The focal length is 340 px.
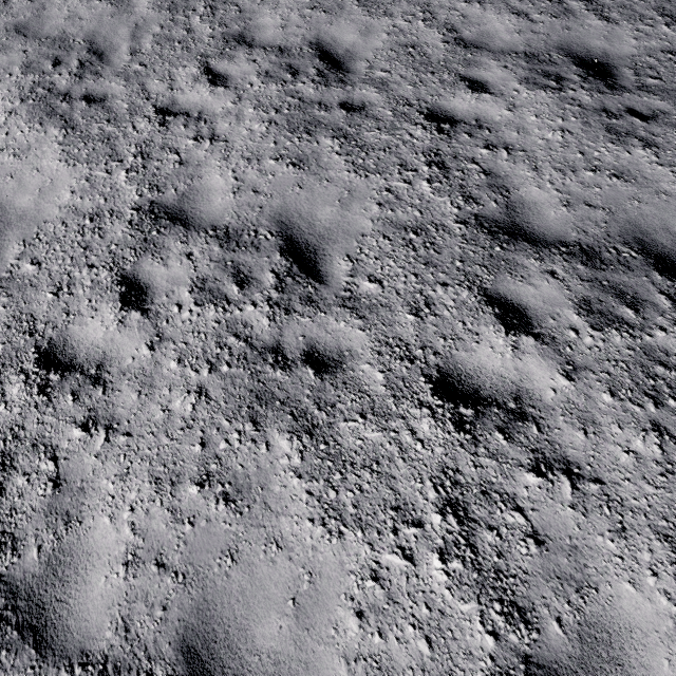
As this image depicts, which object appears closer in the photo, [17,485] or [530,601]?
[530,601]

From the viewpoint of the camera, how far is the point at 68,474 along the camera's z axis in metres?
3.09

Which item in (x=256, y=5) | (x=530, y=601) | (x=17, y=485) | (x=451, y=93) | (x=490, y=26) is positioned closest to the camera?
(x=530, y=601)

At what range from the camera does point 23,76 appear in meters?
5.72

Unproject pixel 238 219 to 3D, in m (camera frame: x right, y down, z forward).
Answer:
(-1.26, -1.50, 4.27)

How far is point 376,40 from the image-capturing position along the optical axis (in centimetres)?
593

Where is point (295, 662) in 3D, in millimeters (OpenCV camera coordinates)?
(-309, 2346, 2441)

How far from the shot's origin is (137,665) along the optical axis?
2486mm

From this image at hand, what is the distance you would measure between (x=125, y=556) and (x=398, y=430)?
8.24ft

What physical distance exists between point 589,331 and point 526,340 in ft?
2.13

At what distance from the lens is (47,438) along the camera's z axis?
3250mm

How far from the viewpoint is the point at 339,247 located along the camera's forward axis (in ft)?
13.1

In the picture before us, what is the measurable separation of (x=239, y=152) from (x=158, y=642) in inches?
213

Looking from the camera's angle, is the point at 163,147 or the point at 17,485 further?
the point at 163,147

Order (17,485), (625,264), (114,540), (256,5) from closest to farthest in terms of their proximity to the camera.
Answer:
(114,540)
(17,485)
(625,264)
(256,5)

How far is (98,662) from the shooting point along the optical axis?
2516 mm

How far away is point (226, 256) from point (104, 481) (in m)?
2.59

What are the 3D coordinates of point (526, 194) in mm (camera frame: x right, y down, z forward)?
(2358, -1790, 4227)

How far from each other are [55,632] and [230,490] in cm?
160

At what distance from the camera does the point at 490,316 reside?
3.48 metres

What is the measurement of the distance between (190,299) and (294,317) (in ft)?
3.99

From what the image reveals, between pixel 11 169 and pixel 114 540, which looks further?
pixel 11 169

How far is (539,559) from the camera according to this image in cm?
259
